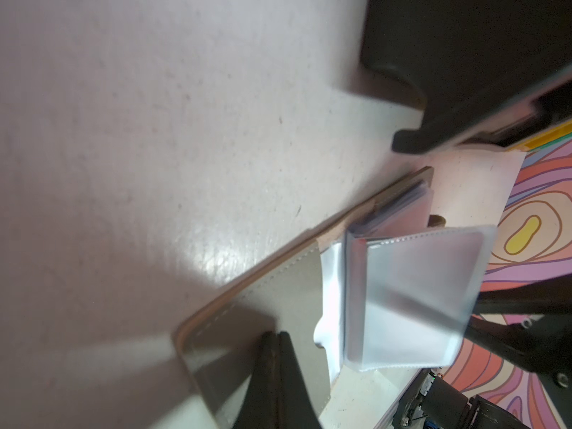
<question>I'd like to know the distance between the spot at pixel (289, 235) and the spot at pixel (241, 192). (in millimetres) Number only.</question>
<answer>28</answer>
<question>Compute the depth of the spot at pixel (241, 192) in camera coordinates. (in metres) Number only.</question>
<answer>0.068</answer>
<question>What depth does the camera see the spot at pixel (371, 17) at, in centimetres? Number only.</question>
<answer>7.6</answer>
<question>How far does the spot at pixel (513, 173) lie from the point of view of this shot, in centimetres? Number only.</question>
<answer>47.7</answer>
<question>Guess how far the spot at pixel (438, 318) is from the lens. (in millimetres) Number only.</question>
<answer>135</answer>
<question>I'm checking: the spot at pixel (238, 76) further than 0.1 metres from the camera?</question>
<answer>no</answer>
